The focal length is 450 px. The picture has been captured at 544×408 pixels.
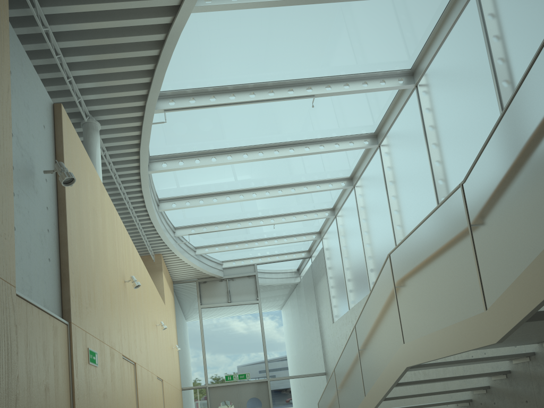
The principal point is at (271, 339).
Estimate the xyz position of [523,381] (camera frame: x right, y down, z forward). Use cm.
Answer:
(294, 50, 528)

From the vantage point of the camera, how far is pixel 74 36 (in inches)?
190

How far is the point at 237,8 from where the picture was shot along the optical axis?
16.8 ft

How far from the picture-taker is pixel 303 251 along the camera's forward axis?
1550cm

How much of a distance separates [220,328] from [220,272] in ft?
6.08

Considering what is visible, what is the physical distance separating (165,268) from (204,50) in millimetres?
7330

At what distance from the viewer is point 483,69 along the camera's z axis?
550 cm

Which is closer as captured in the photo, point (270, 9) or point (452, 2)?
point (270, 9)

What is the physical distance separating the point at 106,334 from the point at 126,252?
7.06 feet

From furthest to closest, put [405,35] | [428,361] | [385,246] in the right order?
[385,246] → [405,35] → [428,361]

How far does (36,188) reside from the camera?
3503 mm

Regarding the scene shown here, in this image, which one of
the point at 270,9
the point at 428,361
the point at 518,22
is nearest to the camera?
the point at 428,361

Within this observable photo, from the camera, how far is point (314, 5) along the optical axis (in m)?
5.57

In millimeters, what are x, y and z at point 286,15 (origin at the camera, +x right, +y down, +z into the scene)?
(176, -4040, 5638)

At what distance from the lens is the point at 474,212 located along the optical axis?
332 centimetres

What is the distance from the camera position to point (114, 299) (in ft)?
18.4

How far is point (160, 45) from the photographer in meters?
5.17

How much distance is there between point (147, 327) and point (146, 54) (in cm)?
438

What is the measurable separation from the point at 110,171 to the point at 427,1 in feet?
16.7

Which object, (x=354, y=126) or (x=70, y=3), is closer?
(x=70, y=3)

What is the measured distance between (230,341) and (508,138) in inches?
484

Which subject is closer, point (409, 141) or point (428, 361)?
point (428, 361)

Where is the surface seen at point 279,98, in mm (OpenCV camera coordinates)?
(109, -3658, 6862)
